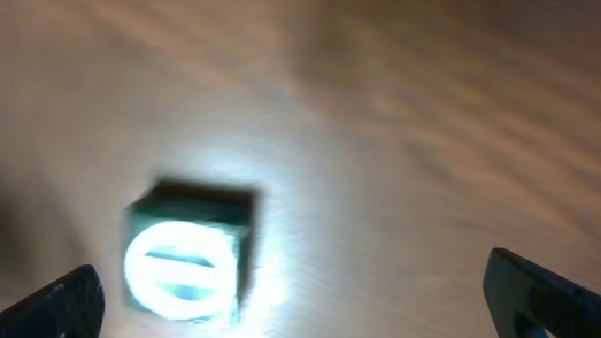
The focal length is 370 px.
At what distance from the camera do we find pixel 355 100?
0.617 feet

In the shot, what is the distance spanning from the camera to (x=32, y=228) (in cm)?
22.8

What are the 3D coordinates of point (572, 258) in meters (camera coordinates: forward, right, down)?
(0.201, 0.142, 0.046)

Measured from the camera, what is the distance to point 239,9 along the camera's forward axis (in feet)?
0.592

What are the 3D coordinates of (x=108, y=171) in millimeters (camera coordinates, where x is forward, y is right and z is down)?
(212, -112, 2)

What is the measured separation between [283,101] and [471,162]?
10.0 cm

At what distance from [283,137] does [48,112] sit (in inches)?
5.35

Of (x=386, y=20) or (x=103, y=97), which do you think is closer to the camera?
(x=386, y=20)

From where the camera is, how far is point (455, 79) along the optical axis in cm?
18.1

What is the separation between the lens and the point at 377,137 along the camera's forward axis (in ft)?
0.631

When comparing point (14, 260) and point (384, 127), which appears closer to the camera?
point (384, 127)

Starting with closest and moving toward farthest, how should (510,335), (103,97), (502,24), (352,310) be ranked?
(510,335)
(502,24)
(103,97)
(352,310)

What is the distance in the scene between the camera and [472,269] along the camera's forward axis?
20.8 centimetres

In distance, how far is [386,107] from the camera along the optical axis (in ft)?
0.616

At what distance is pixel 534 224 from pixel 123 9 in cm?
24.0

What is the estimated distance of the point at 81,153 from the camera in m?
0.210

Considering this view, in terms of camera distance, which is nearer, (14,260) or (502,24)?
(502,24)

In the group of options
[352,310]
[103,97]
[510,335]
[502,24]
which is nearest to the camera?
[510,335]

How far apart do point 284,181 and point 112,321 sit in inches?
6.01

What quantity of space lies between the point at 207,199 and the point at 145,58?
0.084 m

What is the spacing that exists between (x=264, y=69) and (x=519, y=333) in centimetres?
15.0

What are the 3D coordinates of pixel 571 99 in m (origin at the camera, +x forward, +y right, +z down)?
(0.179, 0.128, -0.033)

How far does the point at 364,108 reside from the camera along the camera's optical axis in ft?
0.619
